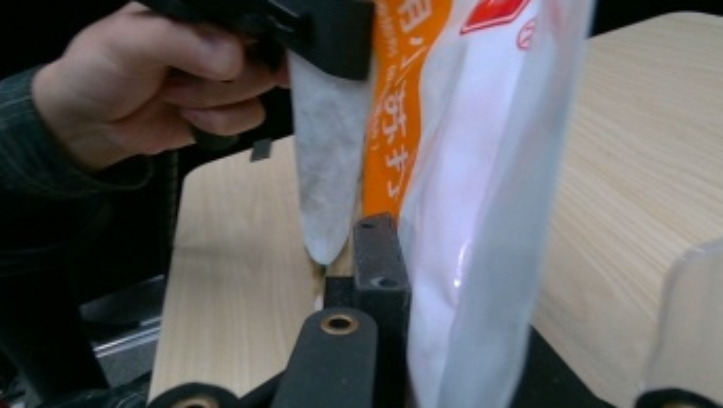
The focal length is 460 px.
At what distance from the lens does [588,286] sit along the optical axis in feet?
0.825

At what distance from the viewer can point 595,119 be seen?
395 millimetres

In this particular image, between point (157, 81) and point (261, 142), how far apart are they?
0.301 metres

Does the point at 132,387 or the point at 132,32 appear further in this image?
the point at 132,387

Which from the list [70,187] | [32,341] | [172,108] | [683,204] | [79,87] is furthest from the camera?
[32,341]

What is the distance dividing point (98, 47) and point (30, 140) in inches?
3.13

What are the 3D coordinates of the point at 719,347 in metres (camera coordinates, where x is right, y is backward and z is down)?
(0.123, -0.160, 0.050)

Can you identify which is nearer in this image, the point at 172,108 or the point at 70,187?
the point at 172,108

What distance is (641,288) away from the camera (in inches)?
9.57

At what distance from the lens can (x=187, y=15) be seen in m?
0.172

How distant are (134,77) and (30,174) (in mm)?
102

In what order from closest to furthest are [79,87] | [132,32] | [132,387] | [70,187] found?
[132,32] < [79,87] < [70,187] < [132,387]

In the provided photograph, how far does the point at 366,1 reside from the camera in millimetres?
129

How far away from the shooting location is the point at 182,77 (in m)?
0.208

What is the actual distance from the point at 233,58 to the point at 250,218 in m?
0.220

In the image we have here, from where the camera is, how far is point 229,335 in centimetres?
28.0

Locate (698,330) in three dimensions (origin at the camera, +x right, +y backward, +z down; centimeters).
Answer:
(11.1, -15.3, 4.2)

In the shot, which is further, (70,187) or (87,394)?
(87,394)

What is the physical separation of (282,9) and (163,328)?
9.24 inches

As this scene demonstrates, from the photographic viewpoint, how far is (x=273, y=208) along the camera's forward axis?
39.1cm

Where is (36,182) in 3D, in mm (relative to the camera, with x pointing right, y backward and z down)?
(-181, -249, -12)

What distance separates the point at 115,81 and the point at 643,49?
19.78 inches

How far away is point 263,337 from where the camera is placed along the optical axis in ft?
0.897
